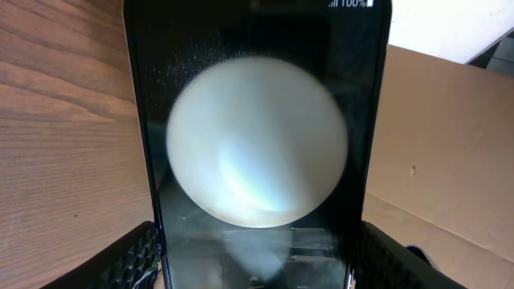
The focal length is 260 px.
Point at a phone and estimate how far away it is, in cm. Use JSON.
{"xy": [325, 35], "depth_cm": 7.0}
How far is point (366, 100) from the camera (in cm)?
7.6
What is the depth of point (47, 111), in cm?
19.3
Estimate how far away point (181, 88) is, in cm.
7.5
